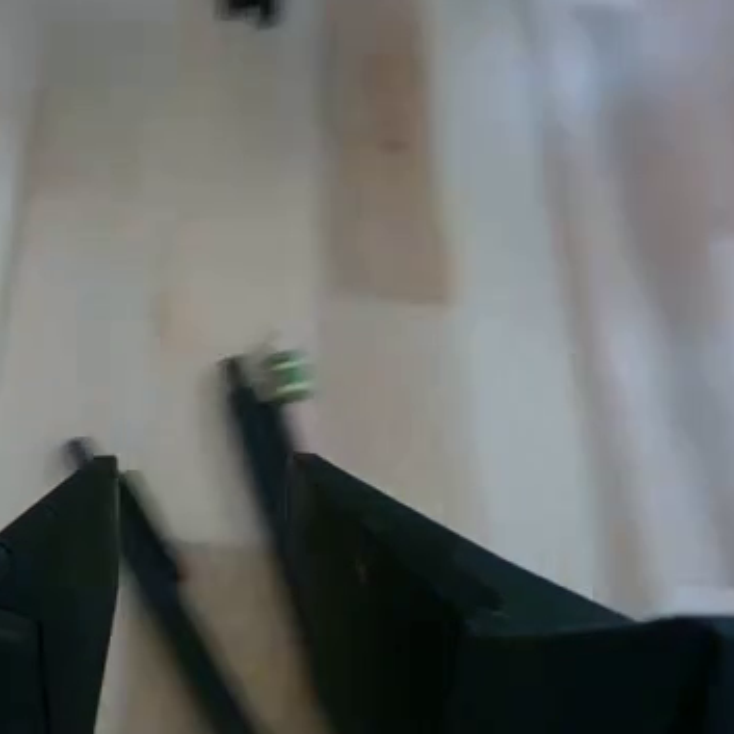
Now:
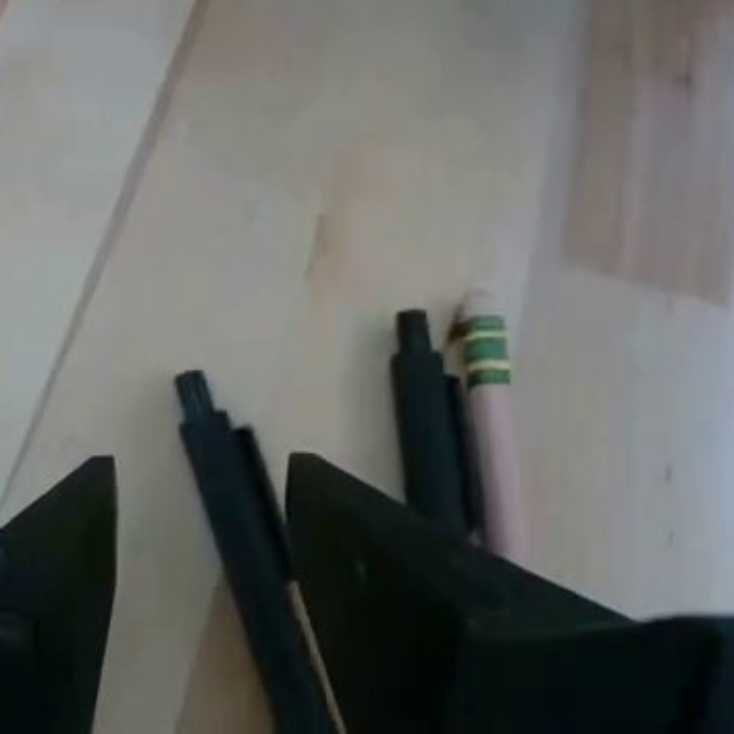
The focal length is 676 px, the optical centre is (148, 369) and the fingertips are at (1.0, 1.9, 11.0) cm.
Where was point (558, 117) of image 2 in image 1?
[312, 182]
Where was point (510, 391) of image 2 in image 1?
[312, 405]
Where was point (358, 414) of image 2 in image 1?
[208, 445]
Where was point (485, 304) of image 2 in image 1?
[282, 342]
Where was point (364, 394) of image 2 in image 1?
[211, 427]
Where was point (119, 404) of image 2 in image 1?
[26, 473]
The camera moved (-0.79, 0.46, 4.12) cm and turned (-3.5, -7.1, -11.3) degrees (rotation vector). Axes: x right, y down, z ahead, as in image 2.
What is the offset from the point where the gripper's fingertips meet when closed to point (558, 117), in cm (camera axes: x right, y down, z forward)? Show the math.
Match in image 1: (312, 182)
Lens distortion: small
Corrected for the turn = (312, 182) rotated by (3.5, 7.1, 11.3) degrees = (448, 175)
Shift in x = 448 - 558 = -110 px
Pixels from centre = 448 - 148 = 300 px
Depth = (focal length * move right - pixels from centre * move ahead) / shift = (676 * (-0.79) - 300 * 4.12) / (-110) = (-534.04 - 1236) / (-110) = -1770.04 / (-110) = 16.1 cm
Right of the camera ≈ 9.9 cm
Down from the camera ≈ -6.1 cm
From the fingertips = (right, down, depth) - fingertips = (9.9, -6.1, 16.1) - (1.0, 1.9, 11.0) = (8.9, -8.0, 5.1) cm
Between the fingers? no
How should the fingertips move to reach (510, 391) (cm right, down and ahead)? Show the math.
Match in image 1: (312, 405)
Lens distortion: small
Corrected for the turn = (312, 405) rotated by (3.5, 7.1, 11.3) degrees = (396, 405)
Shift in x = 396 - 510 = -114 px
Pixels from centre = 396 - 148 = 248 px
Depth = (focal length * move right - pixels from centre * move ahead) / shift = (676 * (-0.79) - 248 * 4.12) / (-114) = (-534.04 - 1021.76) / (-114) = -1555.8 / (-114) = 13.6 cm
Right of the camera = (x - centre x) * depth / focal length = (510 - 148) * 13.6 / 676 = 7.3 cm
Down from the camera = (y - centre y) * depth / focal length = (391 - 369) * 13.6 / 676 = 0.4 cm
From the fingertips = (right, down, depth) - fingertips = (7.3, 0.4, 13.6) - (1.0, 1.9, 11.0) = (6.3, -1.5, 2.6) cm
Between the fingers? no
